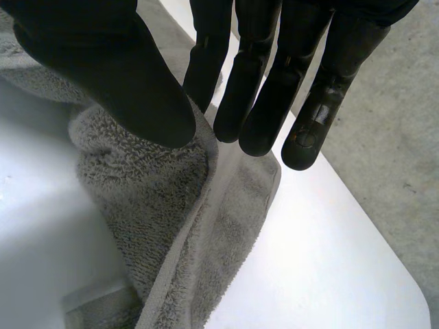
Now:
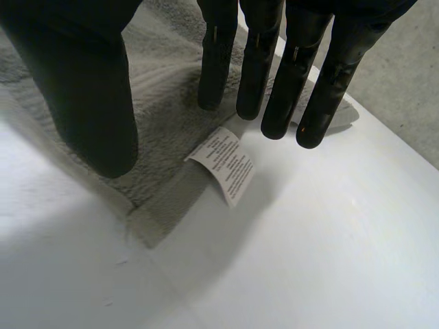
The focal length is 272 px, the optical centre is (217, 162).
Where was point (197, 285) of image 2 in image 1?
out of view
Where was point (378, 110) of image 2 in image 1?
[350, 181]
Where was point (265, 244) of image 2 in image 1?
[247, 312]
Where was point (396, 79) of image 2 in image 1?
[367, 162]
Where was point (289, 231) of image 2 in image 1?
[262, 302]
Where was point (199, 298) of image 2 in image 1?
out of view
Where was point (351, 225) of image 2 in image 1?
[302, 297]
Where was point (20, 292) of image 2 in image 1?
out of view
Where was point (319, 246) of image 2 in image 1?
[278, 313]
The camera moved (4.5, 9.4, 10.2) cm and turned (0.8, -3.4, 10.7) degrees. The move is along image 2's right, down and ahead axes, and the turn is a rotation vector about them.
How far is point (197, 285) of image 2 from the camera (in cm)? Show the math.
Match in image 1: out of view, so can't triangulate
Estimated depth: about 12.4 cm
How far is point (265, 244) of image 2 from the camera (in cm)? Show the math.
Match in image 1: (247, 312)
Lens distortion: small
Corrected for the turn = (247, 312) rotated by (-0.8, 3.4, -10.7) degrees = (292, 309)
Parallax in y = 309 - 244 = 65 px
Pixels from centre = 309 - 162 = 147 px
Depth = (focal length * move down - pixels from centre * move ahead) / parallax = (272 * 9.4 - 147 * 10.2) / 65 = (2556.8 - 1499.4) / 65 = 1057.4 / 65 = 16.3 cm
